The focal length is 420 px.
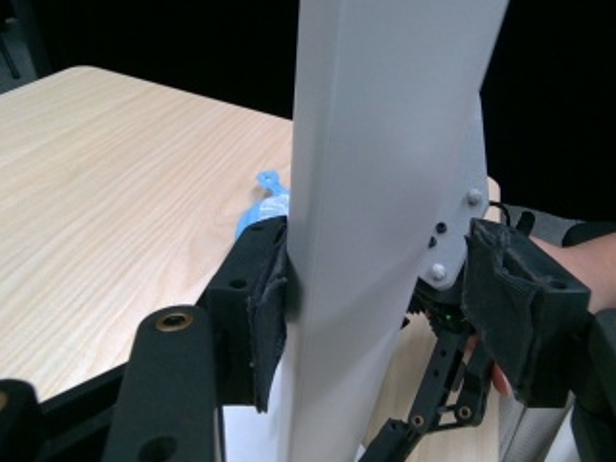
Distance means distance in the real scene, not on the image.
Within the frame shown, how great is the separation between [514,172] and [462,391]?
1.27 meters

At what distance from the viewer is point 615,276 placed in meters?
0.25

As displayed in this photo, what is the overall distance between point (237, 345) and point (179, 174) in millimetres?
391

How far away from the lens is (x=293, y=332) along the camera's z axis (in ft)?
0.30

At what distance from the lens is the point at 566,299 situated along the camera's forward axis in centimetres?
7.1

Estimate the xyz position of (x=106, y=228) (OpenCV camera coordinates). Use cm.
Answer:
(-17.1, -0.2, 37.4)

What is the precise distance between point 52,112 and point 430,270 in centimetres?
50.9

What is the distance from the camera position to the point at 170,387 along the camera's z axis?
0.190 feet

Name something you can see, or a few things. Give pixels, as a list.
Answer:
- post (370, 191)

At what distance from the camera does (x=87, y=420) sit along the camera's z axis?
2.68 inches

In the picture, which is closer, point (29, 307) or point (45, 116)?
point (29, 307)

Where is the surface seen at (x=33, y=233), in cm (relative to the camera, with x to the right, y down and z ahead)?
(-22.3, 0.2, 36.1)

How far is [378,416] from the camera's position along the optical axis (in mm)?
265

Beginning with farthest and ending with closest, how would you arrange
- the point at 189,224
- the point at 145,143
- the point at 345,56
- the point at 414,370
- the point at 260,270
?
the point at 145,143 → the point at 189,224 → the point at 414,370 → the point at 260,270 → the point at 345,56

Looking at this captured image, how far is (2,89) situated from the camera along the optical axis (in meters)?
1.81

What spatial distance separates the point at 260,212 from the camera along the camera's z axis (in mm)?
330

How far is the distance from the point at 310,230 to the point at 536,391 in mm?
54

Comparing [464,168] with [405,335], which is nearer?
[464,168]
